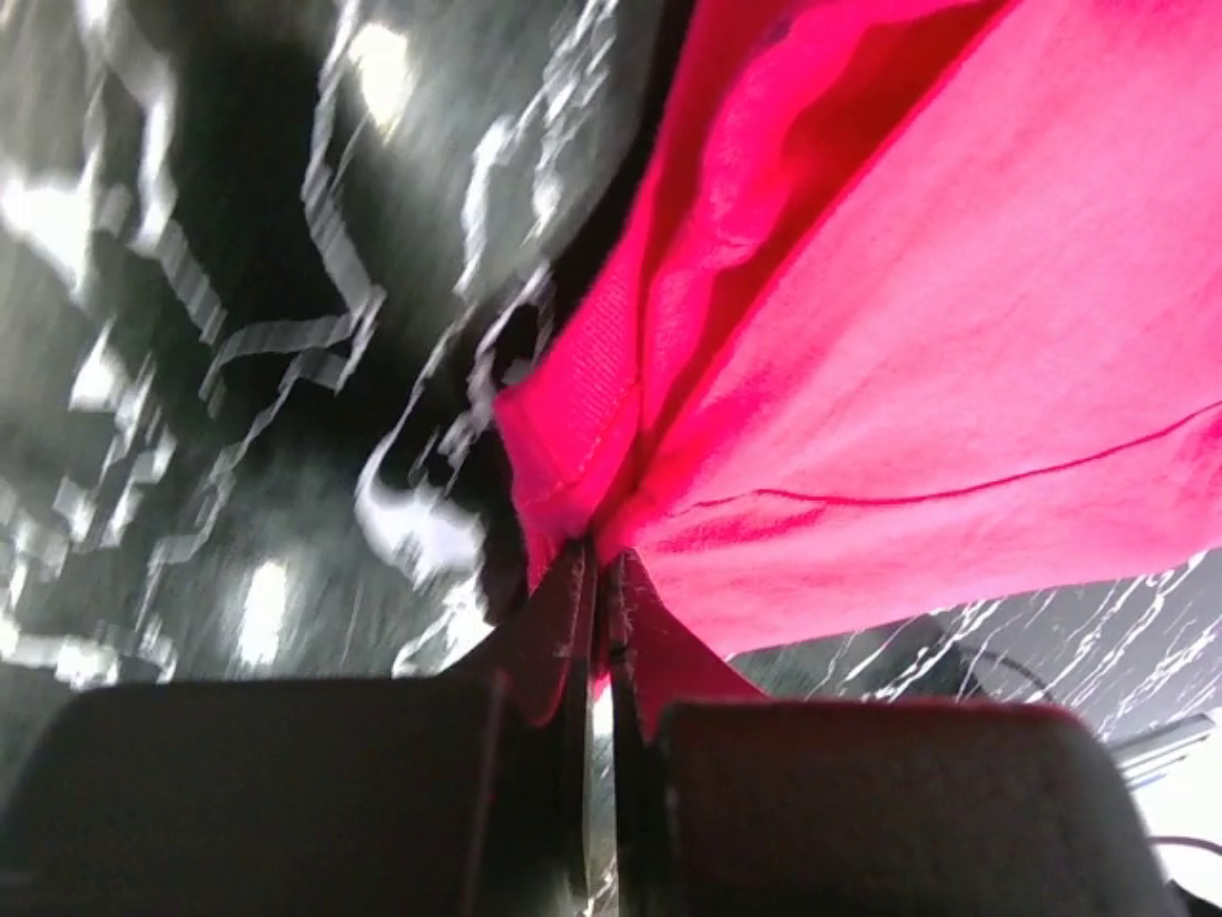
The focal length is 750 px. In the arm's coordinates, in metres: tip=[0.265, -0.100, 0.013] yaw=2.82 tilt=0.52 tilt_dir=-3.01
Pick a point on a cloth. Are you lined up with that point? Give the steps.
Cloth: pixel (884, 367)
Where the gripper would land: (602, 559)
Gap right in the image ≈ 0.060 m
Gap up in the image ≈ 0.033 m
Image right, in the arm's axes = (cos(yaw), sin(yaw)) = (cos(2.82), sin(2.82)) = (-0.949, 0.316)
Image up, in the arm's axes = (-sin(yaw), cos(yaw)) = (-0.316, -0.949)
Move = gap right × image right + gap up × image up = 0.060 × (-0.949, 0.316) + 0.033 × (-0.316, -0.949) = (-0.067, -0.012) m
Goal = tip + move = (0.265, -0.100) + (-0.067, -0.012) = (0.198, -0.112) m
Length of the move = √((-0.067)² + (-0.012)²) = 0.068 m
Lined up (within 0.02 m)? 0.068 ≥ 0.02, so no
